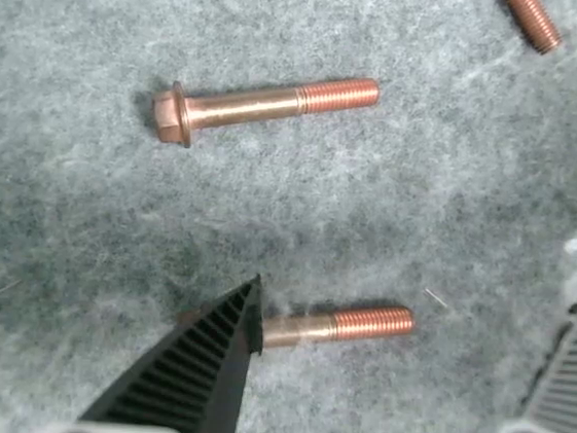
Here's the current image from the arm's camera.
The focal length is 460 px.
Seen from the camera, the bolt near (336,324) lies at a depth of 145 mm.
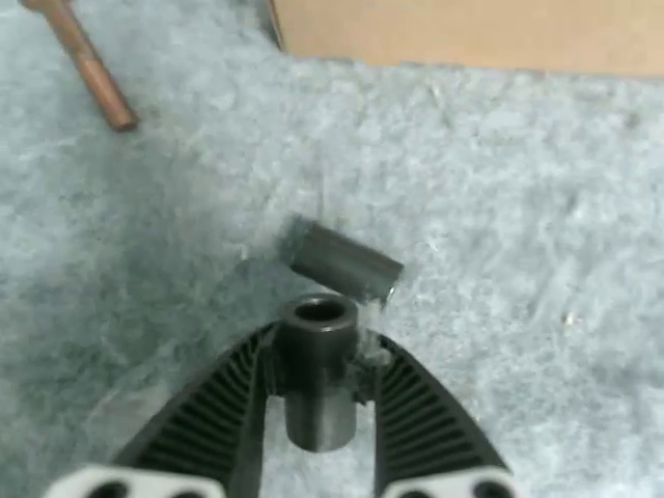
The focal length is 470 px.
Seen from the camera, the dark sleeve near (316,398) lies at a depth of 107 mm.
